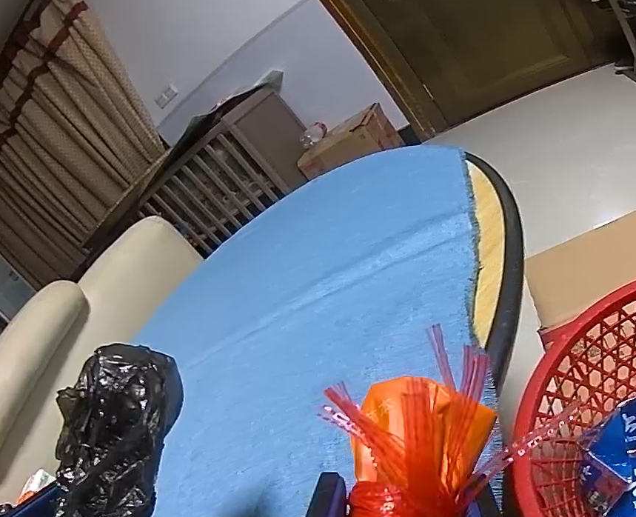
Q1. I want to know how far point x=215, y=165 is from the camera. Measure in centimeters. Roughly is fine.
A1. 233 cm

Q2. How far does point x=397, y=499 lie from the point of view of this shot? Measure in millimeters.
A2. 93 mm

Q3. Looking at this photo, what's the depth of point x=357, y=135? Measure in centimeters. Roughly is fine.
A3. 232 cm

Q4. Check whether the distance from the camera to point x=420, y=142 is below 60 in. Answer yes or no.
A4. No

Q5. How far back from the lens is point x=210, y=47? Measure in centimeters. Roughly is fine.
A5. 258 cm

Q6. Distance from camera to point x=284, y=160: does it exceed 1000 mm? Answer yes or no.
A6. Yes

